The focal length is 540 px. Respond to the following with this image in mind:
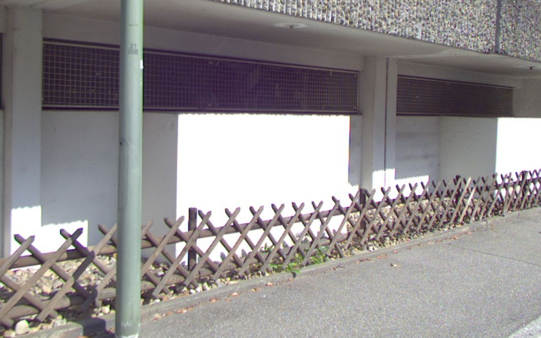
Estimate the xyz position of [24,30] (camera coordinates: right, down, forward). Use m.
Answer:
(-1.99, -1.08, 4.15)

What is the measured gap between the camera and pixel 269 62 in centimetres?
649

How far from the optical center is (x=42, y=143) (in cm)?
457

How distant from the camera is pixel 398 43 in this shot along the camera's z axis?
20.8 ft

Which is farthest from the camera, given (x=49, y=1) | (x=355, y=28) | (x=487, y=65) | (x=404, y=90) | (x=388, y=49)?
(x=487, y=65)

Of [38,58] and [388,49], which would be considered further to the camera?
[388,49]

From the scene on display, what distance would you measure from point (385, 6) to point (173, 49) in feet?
7.08

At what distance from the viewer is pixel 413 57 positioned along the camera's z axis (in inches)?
321

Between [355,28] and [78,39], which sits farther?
[355,28]

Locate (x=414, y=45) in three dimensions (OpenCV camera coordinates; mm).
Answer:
(1742, -1442, 6566)

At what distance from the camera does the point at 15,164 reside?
13.9 ft

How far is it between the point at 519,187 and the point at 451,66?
2.36 meters

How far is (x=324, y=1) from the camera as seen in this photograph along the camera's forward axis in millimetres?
4359

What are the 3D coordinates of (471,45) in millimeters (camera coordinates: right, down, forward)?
(2268, -1352, 6173)

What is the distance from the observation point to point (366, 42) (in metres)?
6.33

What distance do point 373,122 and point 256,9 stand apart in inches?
153

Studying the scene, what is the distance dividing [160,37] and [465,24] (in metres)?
3.38

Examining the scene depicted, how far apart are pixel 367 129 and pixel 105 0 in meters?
4.71

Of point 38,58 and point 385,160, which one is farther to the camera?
point 385,160

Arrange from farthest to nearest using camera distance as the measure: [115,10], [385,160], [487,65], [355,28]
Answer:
1. [487,65]
2. [385,160]
3. [355,28]
4. [115,10]

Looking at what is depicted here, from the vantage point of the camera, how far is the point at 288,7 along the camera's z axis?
160 inches

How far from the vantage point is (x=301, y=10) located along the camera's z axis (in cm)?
419

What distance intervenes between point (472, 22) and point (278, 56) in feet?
7.29
